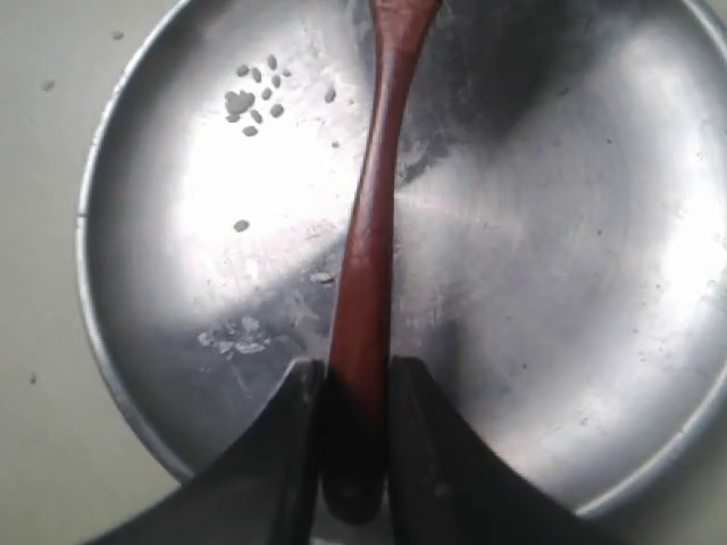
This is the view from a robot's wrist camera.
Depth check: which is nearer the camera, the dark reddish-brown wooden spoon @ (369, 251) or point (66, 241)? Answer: dark reddish-brown wooden spoon @ (369, 251)
